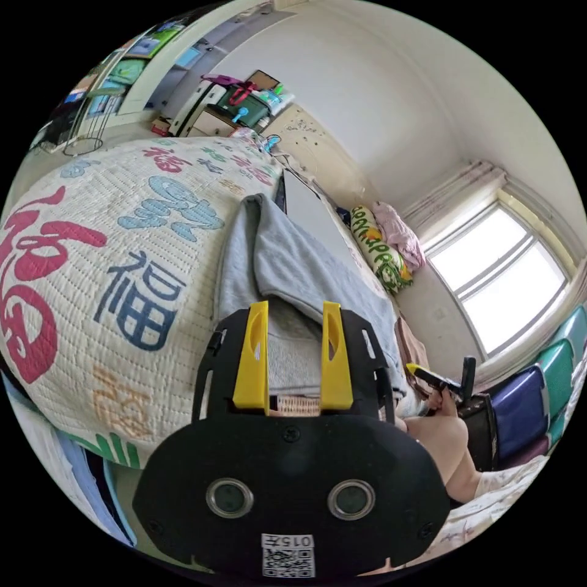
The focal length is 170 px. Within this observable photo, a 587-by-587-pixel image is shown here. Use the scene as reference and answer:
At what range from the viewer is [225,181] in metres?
0.35

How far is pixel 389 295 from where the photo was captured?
1469 mm

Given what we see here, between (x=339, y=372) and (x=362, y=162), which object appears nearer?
(x=339, y=372)

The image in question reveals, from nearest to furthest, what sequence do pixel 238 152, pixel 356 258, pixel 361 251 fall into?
pixel 238 152, pixel 356 258, pixel 361 251

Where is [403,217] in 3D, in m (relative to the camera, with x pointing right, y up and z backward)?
(1.402, 1.084, -1.857)

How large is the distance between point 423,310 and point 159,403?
72.86 inches

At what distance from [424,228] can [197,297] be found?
229.1cm

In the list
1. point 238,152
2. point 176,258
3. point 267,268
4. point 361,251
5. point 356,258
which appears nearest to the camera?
point 176,258

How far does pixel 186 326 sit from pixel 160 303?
0.112 feet

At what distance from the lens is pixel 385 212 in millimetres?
1528

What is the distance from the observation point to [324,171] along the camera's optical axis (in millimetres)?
1705

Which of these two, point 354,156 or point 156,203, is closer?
point 156,203

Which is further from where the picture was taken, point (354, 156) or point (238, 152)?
point (354, 156)

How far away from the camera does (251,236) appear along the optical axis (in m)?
0.27

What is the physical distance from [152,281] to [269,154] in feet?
5.30

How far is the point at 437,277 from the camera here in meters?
1.36

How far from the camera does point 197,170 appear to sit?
0.29 meters

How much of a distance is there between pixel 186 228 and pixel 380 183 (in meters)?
2.54

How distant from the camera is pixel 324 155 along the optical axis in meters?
1.56

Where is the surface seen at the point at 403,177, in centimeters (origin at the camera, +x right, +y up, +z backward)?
(144.6, 168.6, -171.5)

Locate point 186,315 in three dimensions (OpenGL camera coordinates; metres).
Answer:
(-0.112, -0.015, -0.150)

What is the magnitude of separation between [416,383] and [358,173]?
7.507 ft

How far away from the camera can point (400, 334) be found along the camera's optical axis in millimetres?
797
